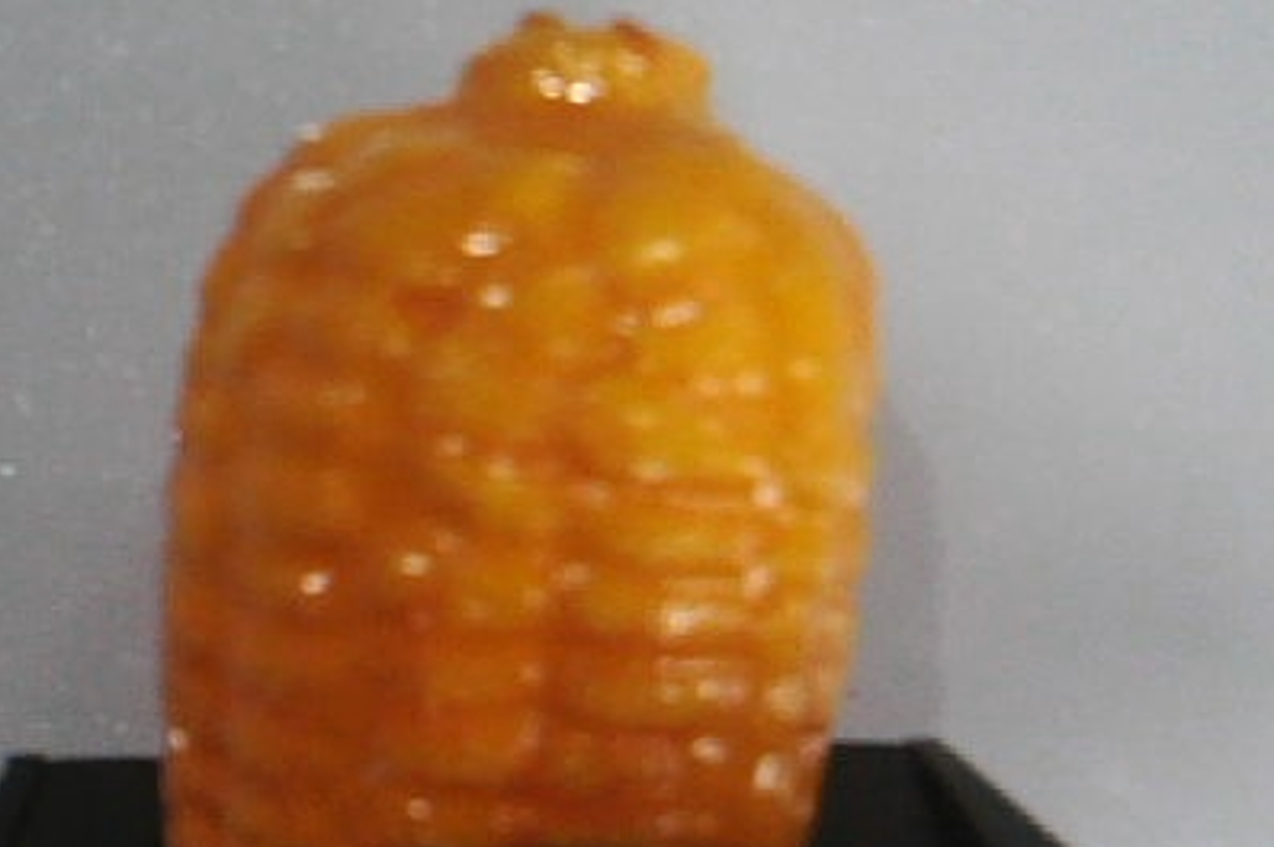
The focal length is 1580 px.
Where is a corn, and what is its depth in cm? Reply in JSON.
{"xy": [521, 479], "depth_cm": 8.0}
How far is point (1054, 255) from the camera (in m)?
0.13
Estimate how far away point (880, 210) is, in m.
0.13
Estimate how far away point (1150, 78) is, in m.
0.12
